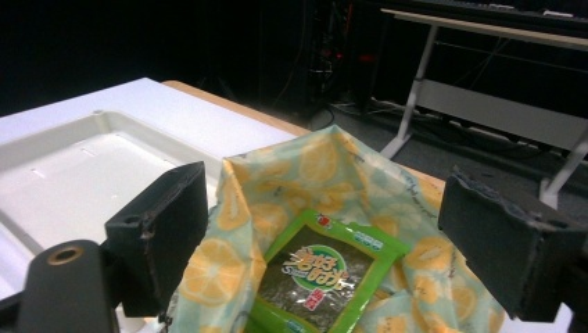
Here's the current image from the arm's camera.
**Question:** How far does the green snack packet near (x=319, y=274) lie from the point of view of this shot? Use cm.
**Answer:** 27.2 centimeters.

**Question:** I want to know how far the surface at (x=282, y=190) is from the camera. Use cm.
**Answer:** 32.2 centimeters.

**Question:** Determine the distance from the green snack packet near (x=319, y=274) to the surface at (x=282, y=190). Use cm.
**Answer:** 9.4 centimeters.

**Question:** Estimate depth: the surface at (x=223, y=242). Use cm.
**Answer:** 21.5 centimeters.

**Question:** How far is the surface at (x=326, y=122) from where the picture was taken? Use cm.
**Answer:** 191.7 centimeters.

**Question:** Is the surface at (x=187, y=70) more in the foreground than the surface at (x=386, y=196)? Answer yes or no.
**Answer:** No.

**Question:** Who's farther from the camera here, the surface at (x=393, y=307) or the surface at (x=438, y=164)?
**Answer:** The surface at (x=438, y=164).

